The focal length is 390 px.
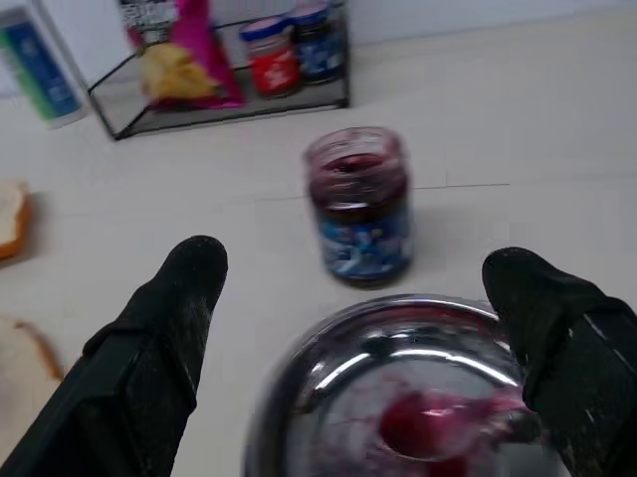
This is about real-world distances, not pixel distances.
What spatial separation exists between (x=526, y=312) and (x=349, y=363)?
0.419 feet

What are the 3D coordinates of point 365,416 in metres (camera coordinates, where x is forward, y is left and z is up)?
(0.185, -0.024, -0.084)

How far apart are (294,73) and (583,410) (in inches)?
18.73

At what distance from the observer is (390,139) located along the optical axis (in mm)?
217

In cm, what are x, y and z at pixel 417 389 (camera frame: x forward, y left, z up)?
(18.8, -5.0, -7.2)

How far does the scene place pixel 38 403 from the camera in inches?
8.13

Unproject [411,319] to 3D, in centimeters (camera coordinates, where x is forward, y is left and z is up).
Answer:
(20.3, -5.0, -4.2)

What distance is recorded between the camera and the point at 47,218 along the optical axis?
0.373 m

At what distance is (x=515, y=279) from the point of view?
8.7 centimetres

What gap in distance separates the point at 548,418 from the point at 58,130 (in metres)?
0.657

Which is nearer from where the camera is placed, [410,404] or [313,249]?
[410,404]

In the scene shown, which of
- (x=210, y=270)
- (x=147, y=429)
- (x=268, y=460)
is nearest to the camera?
(x=147, y=429)

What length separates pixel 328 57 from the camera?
0.474 meters

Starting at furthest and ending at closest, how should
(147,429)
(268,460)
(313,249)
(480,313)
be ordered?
(313,249), (480,313), (268,460), (147,429)

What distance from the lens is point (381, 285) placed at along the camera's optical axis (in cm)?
24.0

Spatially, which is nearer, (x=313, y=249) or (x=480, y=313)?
(x=480, y=313)

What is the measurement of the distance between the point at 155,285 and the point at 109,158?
432mm

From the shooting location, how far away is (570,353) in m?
0.069

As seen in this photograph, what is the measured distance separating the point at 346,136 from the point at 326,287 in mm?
93

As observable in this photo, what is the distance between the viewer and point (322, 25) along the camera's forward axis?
0.450 meters

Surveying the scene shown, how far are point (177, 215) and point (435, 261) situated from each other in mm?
216

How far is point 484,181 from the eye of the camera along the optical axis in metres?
0.292

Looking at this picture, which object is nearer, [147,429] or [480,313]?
[147,429]
